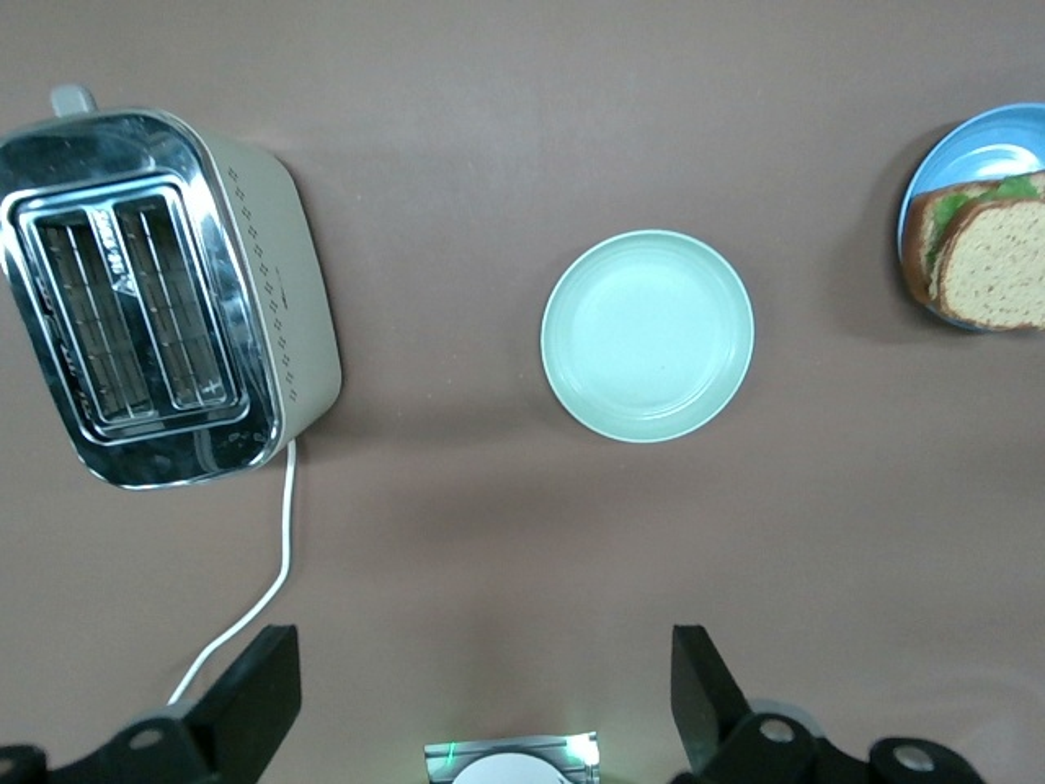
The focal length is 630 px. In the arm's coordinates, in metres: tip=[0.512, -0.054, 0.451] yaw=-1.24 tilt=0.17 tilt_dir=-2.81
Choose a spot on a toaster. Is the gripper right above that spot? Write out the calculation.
Toaster: pixel (160, 265)
Going straight down, the gripper lands at: (516, 343)
Gap right in the image ≈ -0.243 m
Gap up in the image ≈ 0.087 m
Image right, in the arm's axes = (cos(yaw), sin(yaw)) = (cos(-1.24), sin(-1.24)) = (0.325, -0.946)
Image up, in the arm's axes = (-sin(yaw), cos(yaw)) = (0.946, 0.325)
Move = gap right × image right + gap up × image up = -0.243 × (0.325, -0.946) + 0.087 × (0.946, 0.325) = (0.003, 0.258) m
Goal = tip + move = (0.512, -0.054) + (0.003, 0.258) = (0.515, 0.204) m
Distance to move = √(0.003² + 0.258²) = 0.258 m
Lined up (within 0.02 m)? 0.258 ≥ 0.02, so no
